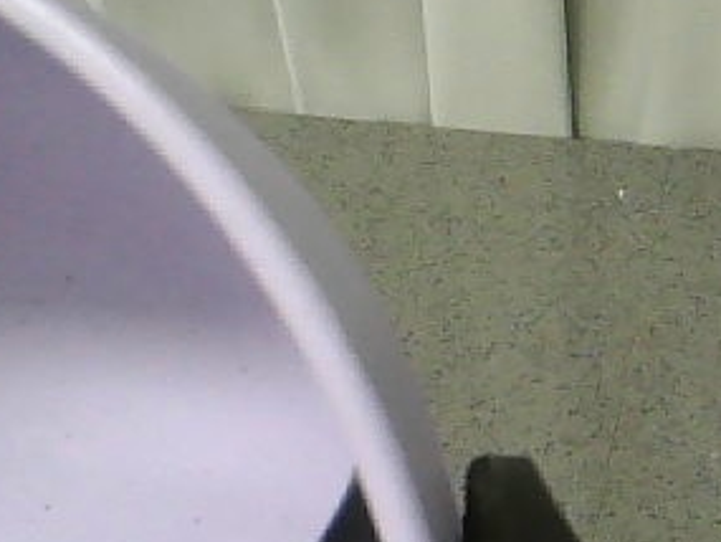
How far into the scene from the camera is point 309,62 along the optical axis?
0.839 metres

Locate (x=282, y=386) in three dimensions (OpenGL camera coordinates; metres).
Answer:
(-0.009, -0.014, -0.150)

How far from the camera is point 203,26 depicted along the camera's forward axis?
85.3cm

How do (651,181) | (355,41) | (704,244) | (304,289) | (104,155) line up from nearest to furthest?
1. (304,289)
2. (104,155)
3. (704,244)
4. (651,181)
5. (355,41)

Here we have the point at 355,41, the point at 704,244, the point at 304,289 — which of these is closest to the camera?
the point at 304,289

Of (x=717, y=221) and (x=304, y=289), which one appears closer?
(x=304, y=289)

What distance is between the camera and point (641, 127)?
0.802m

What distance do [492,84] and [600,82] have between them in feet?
0.228

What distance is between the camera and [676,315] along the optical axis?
689mm

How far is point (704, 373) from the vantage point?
65.6cm

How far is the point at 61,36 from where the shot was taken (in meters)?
0.101

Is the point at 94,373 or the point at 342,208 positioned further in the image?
the point at 342,208

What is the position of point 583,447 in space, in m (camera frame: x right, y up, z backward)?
(0.113, -0.089, -0.634)

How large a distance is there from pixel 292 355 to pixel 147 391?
0.087 ft

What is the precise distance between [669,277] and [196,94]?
2.079 ft

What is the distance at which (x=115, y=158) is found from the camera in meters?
0.141

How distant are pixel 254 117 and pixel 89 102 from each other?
0.747m

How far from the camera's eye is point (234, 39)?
851 mm

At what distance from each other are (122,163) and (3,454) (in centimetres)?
4.9

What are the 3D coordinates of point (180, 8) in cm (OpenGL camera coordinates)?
(-11.9, 17.5, -84.7)

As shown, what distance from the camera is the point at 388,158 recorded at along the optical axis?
2.706 ft

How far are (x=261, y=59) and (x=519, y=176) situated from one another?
0.195 meters

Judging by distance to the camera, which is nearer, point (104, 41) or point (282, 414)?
point (104, 41)
